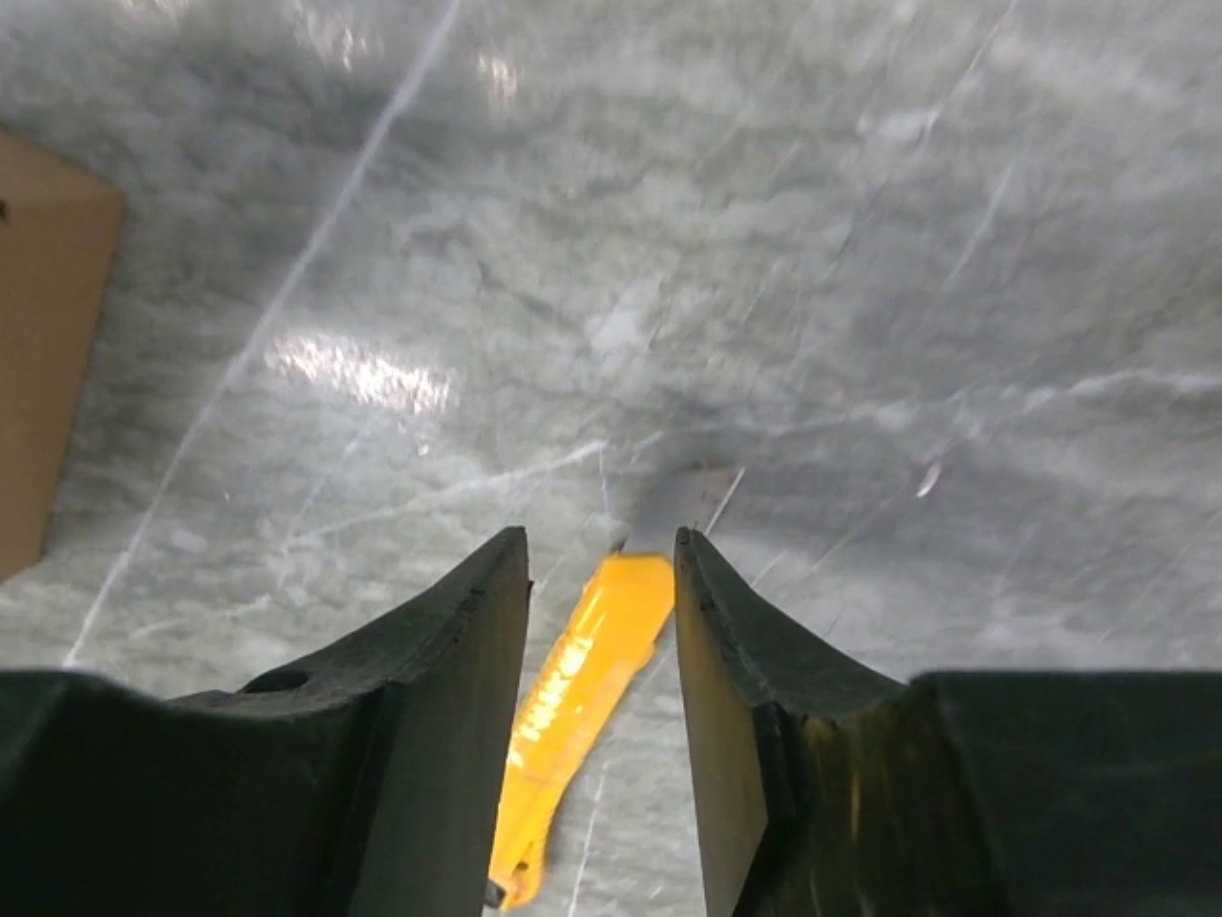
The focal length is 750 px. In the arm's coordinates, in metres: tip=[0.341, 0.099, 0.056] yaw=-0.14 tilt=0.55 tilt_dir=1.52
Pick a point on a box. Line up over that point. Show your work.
Box: pixel (62, 214)
Where the gripper would land: (616, 468)
Error right in the picture ≈ -0.116 m
Error up in the picture ≈ 0.063 m
Picture right, in the arm's axes = (cos(yaw), sin(yaw)) = (cos(-0.14), sin(-0.14)) = (0.990, -0.140)
Picture up, in the arm's axes = (-sin(yaw), cos(yaw)) = (0.140, 0.990)
Move = error right × picture right + error up × picture up = -0.116 × (0.990, -0.140) + 0.063 × (0.140, 0.990) = (-0.106, 0.079) m
New position = tip + move = (0.341, 0.099) + (-0.106, 0.079) = (0.235, 0.178) m
Distance to move = √((-0.106)² + 0.079²) = 0.132 m
Lined up before the move (within 0.02 m)? 0.132 ≥ 0.02, so no
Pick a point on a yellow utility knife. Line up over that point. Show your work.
Yellow utility knife: pixel (604, 648)
Where the gripper would land: (616, 468)
Error right in the picture ≈ -0.003 m
Error up in the picture ≈ -0.046 m
Picture right, in the arm's axes = (cos(yaw), sin(yaw)) = (cos(-0.14), sin(-0.14)) = (0.990, -0.140)
Picture up, in the arm's axes = (-sin(yaw), cos(yaw)) = (0.140, 0.990)
Move = error right × picture right + error up × picture up = -0.003 × (0.990, -0.140) + (-0.046) × (0.140, 0.990) = (-0.009, -0.045) m
New position = tip + move = (0.341, 0.099) + (-0.009, -0.045) = (0.332, 0.054) m
Distance to move = √((-0.009)² + (-0.045)²) = 0.046 m
Lined up before the move (within 0.02 m)? 0.046 ≥ 0.02, so no
